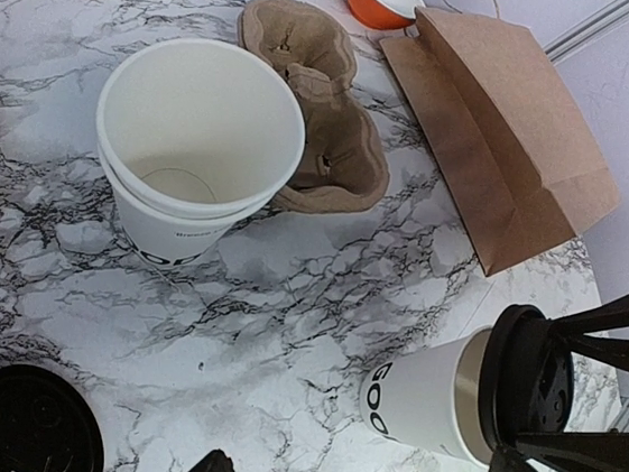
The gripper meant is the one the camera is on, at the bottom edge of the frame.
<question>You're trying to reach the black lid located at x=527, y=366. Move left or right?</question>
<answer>right</answer>
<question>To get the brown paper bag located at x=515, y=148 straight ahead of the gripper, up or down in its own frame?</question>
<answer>up</answer>
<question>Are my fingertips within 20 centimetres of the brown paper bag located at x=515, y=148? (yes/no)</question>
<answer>no</answer>
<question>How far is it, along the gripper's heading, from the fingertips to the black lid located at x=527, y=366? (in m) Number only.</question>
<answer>0.066</answer>
